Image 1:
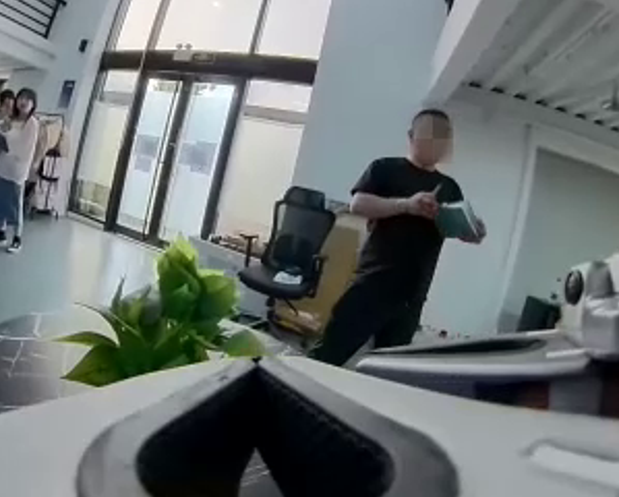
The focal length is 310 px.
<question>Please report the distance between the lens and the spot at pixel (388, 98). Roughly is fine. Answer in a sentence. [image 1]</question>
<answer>The spot at pixel (388, 98) is at a depth of 3.1 m.</answer>
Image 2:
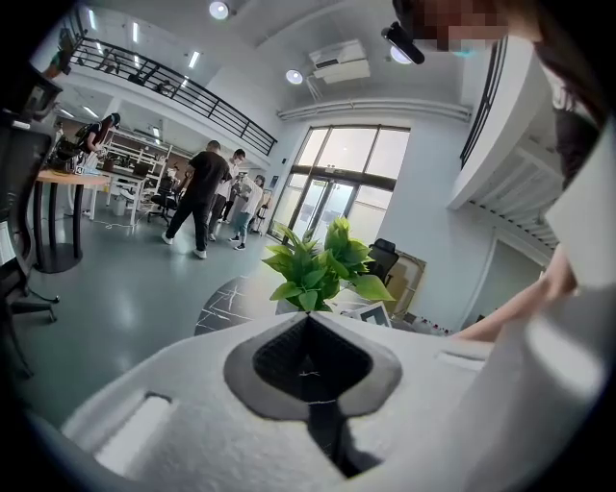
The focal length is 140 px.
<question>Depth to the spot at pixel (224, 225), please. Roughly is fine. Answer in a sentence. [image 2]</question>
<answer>The spot at pixel (224, 225) is at a depth of 4.1 m.</answer>
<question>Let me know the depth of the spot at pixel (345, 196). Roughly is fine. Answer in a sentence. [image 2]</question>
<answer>Along the camera's viewing axis, the spot at pixel (345, 196) is 3.9 m out.</answer>
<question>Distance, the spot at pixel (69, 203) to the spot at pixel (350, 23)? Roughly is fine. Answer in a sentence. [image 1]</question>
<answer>The distance separating the spot at pixel (69, 203) and the spot at pixel (350, 23) is roughly 5.0 m.</answer>
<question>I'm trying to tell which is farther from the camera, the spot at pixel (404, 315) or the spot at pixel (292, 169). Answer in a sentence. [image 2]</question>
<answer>Depth comparison of the spot at pixel (404, 315) and the spot at pixel (292, 169): the farther is the spot at pixel (292, 169).</answer>
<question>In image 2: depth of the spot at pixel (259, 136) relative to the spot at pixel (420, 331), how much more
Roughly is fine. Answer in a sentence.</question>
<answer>Measured from the camera, the spot at pixel (259, 136) sits behind the spot at pixel (420, 331) by 2.5 m.</answer>
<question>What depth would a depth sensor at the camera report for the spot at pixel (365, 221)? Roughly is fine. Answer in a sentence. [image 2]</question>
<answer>The camera depth at the spot at pixel (365, 221) is 3.5 m.</answer>
